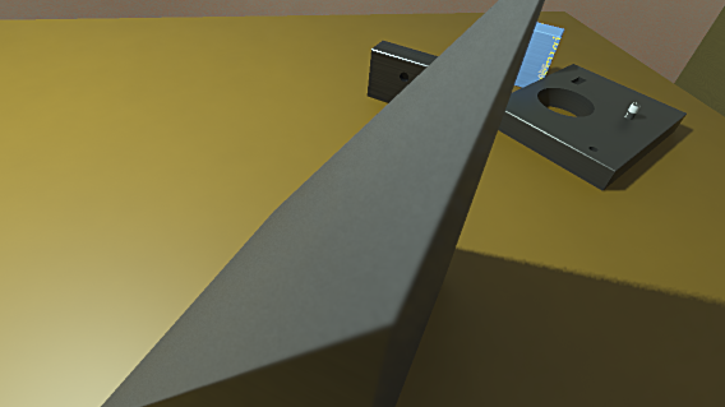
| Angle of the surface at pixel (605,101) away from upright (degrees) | 90° |
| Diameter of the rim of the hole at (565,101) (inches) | 2.0 inches |
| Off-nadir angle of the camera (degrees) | 47° |
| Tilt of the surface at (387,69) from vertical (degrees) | 0° |
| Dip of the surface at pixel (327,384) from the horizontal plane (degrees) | 90° |
